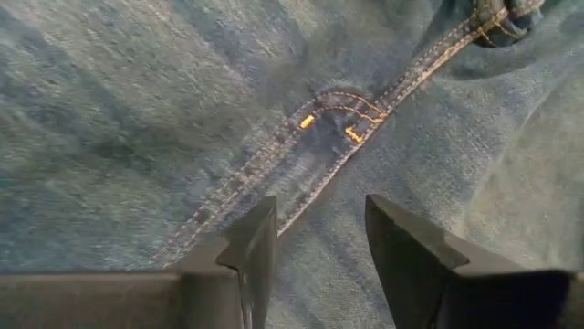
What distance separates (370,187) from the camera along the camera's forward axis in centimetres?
14.2

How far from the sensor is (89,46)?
0.315 feet

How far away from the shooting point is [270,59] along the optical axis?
0.387 ft

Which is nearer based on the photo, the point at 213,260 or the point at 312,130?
the point at 213,260

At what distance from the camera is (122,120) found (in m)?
0.103

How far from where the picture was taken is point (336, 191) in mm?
139

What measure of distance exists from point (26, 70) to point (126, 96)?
0.028m

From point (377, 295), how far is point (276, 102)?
0.106 meters

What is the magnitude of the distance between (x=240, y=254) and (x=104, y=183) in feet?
0.237

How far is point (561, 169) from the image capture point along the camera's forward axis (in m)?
0.189

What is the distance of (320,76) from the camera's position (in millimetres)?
131

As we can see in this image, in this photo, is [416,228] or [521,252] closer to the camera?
[416,228]

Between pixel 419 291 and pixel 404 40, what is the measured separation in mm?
114

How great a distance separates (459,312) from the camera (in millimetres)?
55

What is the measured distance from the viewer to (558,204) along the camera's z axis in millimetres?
194

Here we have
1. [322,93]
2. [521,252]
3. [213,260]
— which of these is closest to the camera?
[213,260]

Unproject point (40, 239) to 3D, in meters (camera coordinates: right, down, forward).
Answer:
(-0.086, 0.026, 0.101)

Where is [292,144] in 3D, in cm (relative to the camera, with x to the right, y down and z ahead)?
(0.1, -0.9, 13.0)

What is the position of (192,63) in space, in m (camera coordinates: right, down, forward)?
(-0.035, -0.037, 0.107)

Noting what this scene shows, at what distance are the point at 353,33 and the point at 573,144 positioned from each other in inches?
6.65

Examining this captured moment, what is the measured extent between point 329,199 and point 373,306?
6.0 centimetres

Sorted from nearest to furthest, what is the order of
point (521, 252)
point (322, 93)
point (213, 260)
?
1. point (213, 260)
2. point (322, 93)
3. point (521, 252)

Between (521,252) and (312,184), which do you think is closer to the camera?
(312,184)
